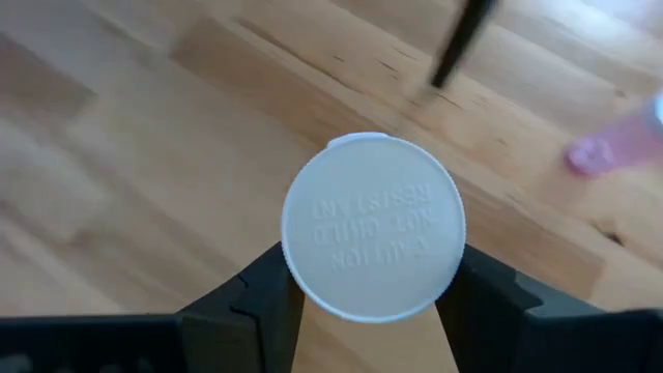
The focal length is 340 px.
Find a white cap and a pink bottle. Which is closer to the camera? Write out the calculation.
White cap: at (374, 217), depth ≈ 8.0 cm
Pink bottle: at (627, 144), depth ≈ 15.4 cm
Depths: 8.0 < 15.4
Closer: white cap
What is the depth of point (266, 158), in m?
0.199
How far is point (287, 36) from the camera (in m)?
0.216
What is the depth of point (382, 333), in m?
0.179
